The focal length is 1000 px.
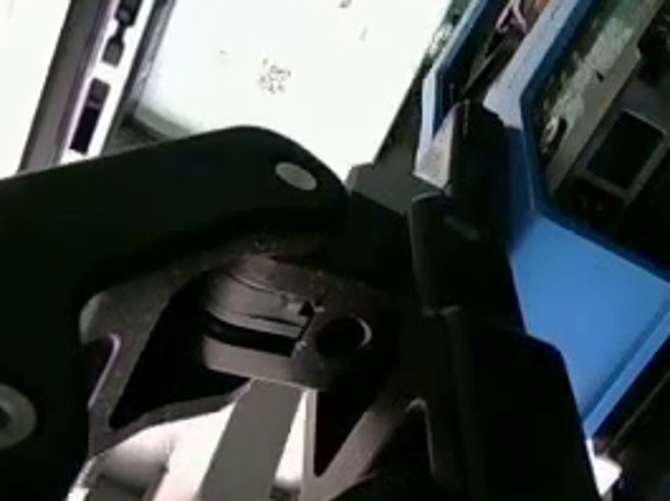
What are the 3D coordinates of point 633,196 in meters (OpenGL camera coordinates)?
(0.039, 0.007, -0.128)

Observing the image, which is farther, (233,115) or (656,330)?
(233,115)

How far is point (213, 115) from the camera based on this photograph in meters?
0.333

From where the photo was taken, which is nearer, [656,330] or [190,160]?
[190,160]

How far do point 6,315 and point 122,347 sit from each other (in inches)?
0.69

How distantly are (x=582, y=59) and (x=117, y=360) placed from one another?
0.277ft

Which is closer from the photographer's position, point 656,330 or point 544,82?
point 656,330

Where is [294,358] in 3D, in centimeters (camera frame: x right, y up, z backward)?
(-0.4, -1.2, -11.1)

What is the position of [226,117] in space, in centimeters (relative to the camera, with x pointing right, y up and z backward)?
(-3.4, 4.2, -33.3)

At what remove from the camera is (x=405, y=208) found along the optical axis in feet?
0.405

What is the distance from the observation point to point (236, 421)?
0.483m

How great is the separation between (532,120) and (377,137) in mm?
179

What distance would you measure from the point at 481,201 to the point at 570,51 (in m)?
0.035

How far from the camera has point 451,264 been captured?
4.35 inches

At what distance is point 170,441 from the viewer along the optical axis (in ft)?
1.934

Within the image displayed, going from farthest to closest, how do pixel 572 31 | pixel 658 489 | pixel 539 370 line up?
pixel 572 31 > pixel 658 489 > pixel 539 370

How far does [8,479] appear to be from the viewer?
0.068 m

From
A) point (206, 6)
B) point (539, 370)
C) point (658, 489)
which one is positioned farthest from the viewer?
point (206, 6)

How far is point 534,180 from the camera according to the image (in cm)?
13.5

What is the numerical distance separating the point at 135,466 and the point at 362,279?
20.46 inches

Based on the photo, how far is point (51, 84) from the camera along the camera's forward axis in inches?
12.73

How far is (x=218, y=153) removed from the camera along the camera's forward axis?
0.110 m
